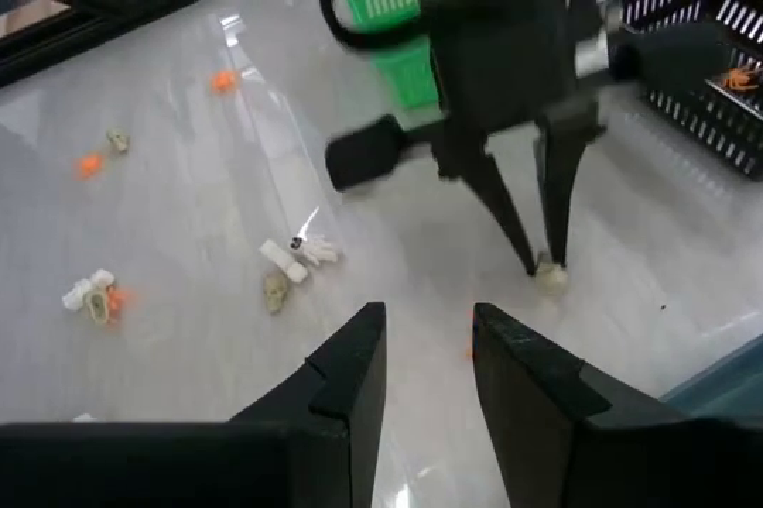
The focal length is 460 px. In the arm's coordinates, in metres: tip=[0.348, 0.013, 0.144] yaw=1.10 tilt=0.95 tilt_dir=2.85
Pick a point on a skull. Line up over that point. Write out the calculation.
Skull: pixel (554, 275)
Where the gripper would land: (487, 442)
Gap right in the image: about 0.046 m
Gap up in the image: about 0.085 m
Image right, in the arm's axes = (cos(yaw), sin(yaw)) = (cos(1.10), sin(1.10)) = (0.454, 0.891)
Image up, in the arm's axes = (-sin(yaw), cos(yaw)) = (-0.891, 0.454)
Move = gap right * image right + gap up * image up = 0.046 * (0.454, 0.891) + 0.085 * (-0.891, 0.454) = (-0.055, 0.080) m
New position = tip + move = (0.348, 0.013) + (-0.055, 0.080) = (0.293, 0.093) m
Length of the move = sqrt((-0.055)^2 + 0.080^2) = 0.097 m
Lined up before moving (within 0.02 m)? 0.097 >= 0.02, so no
